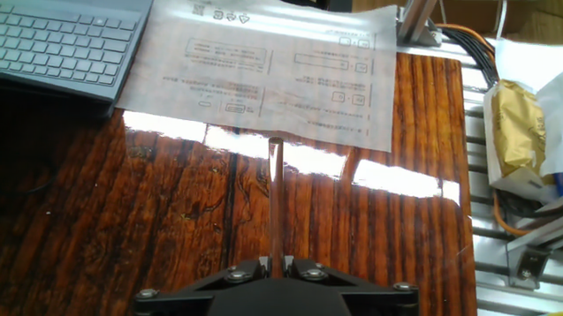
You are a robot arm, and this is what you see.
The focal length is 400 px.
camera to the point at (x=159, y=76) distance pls About 52.2 centimeters
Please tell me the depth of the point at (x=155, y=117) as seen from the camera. About 49.5 centimeters
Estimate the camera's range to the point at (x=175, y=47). About 54.5 centimeters
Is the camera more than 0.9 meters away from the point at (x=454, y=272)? No
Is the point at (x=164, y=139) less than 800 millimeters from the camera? Yes
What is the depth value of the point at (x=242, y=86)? About 51.9 centimeters
